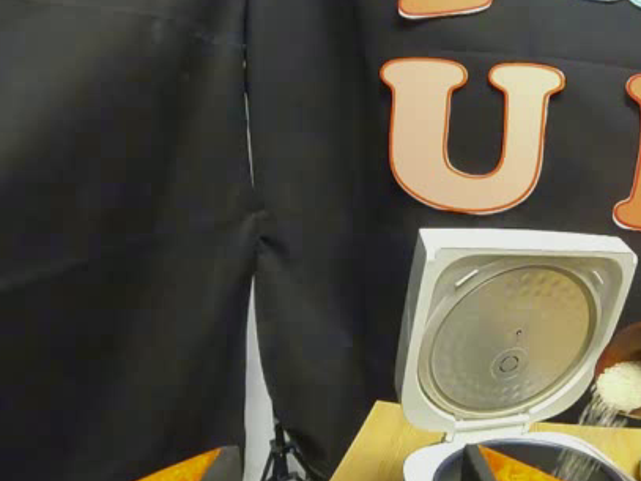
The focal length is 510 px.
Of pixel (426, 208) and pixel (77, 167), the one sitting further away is pixel (426, 208).
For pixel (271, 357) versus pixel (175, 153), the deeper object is pixel (271, 357).
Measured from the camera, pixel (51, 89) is 55 cm away.
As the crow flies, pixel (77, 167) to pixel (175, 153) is 21 cm.
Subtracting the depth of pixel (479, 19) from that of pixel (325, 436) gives 27 cm.
